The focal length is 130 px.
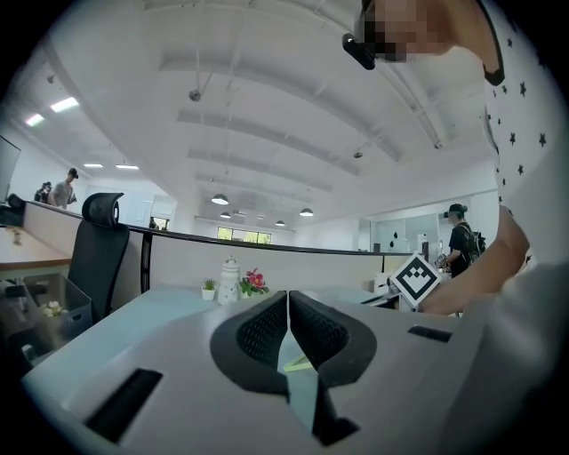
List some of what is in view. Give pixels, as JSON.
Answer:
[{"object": "fan", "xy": [298, 363]}]

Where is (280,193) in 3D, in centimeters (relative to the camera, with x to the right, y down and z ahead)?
(-17.2, -139.4, 556.0)

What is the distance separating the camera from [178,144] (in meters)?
2.631

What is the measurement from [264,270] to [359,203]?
4405 millimetres

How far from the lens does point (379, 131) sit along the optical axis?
2.241m

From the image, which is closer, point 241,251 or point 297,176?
point 241,251

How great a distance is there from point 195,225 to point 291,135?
5.040m

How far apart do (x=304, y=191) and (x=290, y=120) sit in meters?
3.124

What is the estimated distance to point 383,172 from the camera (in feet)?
11.038

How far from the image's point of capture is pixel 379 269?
1.099m

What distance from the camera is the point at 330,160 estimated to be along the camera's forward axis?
3621mm

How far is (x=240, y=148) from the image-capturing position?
344.3cm

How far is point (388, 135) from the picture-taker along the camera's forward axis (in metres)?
2.250

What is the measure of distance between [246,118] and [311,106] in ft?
4.990

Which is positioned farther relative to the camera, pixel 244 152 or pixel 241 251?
pixel 244 152

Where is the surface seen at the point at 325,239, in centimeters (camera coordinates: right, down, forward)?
(165.8, 53.5, 524.5)

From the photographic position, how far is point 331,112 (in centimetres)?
195.8

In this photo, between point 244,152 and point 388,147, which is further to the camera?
point 244,152
